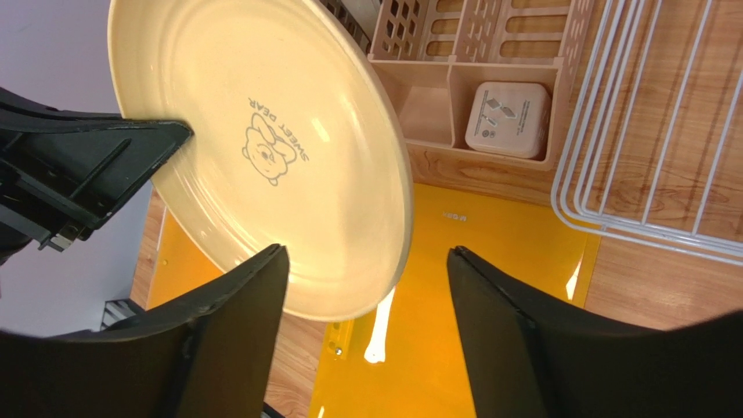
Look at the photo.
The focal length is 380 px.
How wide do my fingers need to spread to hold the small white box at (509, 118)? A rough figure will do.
6 cm
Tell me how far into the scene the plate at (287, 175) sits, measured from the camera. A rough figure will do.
20 cm
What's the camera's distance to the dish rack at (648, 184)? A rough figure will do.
30 cm
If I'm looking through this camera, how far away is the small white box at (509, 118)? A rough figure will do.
30 cm
